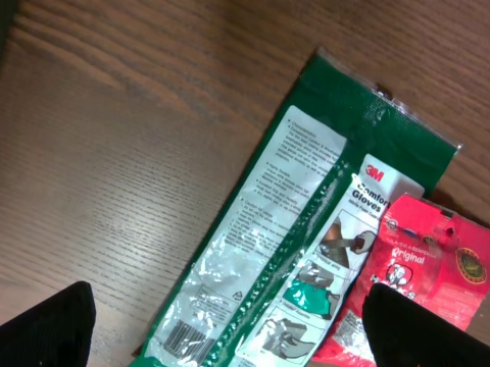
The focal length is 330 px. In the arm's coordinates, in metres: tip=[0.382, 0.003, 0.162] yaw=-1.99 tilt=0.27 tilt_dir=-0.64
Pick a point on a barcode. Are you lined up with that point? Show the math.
Barcode: pixel (187, 345)
Spot straight below the gripper: (213, 185)
Offset right in the image ≈ -0.023 m
Offset up in the image ≈ -0.136 m
Image right, in the arm's axes = (cos(yaw), sin(yaw)) = (cos(-1.99), sin(-1.99)) = (-0.407, -0.913)
Image up, in the arm's axes = (-sin(yaw), cos(yaw)) = (0.913, -0.407)
Move = offset right * image right + offset up * image up = -0.023 * (-0.407, -0.913) + (-0.136) * (0.913, -0.407) = (-0.115, 0.076) m
Target = tip + move = (0.382, 0.003) + (-0.115, 0.076) = (0.267, 0.079) m
Length of the move = sqrt((-0.115)^2 + 0.076^2) = 0.138 m
Lined up (within 0.02 m)? 0.138 >= 0.02, so no
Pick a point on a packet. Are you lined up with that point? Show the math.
Packet: pixel (345, 154)
Spot straight below the gripper: (213, 185)
Offset right in the image ≈ 0.100 m
Offset up in the image ≈ 0.026 m
Image right, in the arm's axes = (cos(yaw), sin(yaw)) = (cos(-1.99), sin(-1.99)) = (-0.407, -0.913)
Image up, in the arm's axes = (-sin(yaw), cos(yaw)) = (0.913, -0.407)
Move = offset right * image right + offset up * image up = 0.100 * (-0.407, -0.913) + 0.026 * (0.913, -0.407) = (-0.017, -0.102) m
Target = tip + move = (0.382, 0.003) + (-0.017, -0.102) = (0.365, -0.099) m
Length of the move = sqrt((-0.017)^2 + (-0.102)^2) = 0.103 m
Lined up (within 0.02 m)? 0.103 >= 0.02, so no
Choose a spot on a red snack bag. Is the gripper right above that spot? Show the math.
Red snack bag: pixel (436, 258)
Spot straight below the gripper: (213, 185)
Offset right in the image ≈ 0.168 m
Offset up in the image ≈ -0.051 m
Image right, in the arm's axes = (cos(yaw), sin(yaw)) = (cos(-1.99), sin(-1.99)) = (-0.407, -0.913)
Image up, in the arm's axes = (-sin(yaw), cos(yaw)) = (0.913, -0.407)
Move = offset right * image right + offset up * image up = 0.168 * (-0.407, -0.913) + (-0.051) * (0.913, -0.407) = (-0.115, -0.133) m
Target = tip + move = (0.382, 0.003) + (-0.115, -0.133) = (0.267, -0.130) m
Length of the move = sqrt((-0.115)^2 + (-0.133)^2) = 0.176 m
Lined up (within 0.02 m)? 0.176 >= 0.02, so no
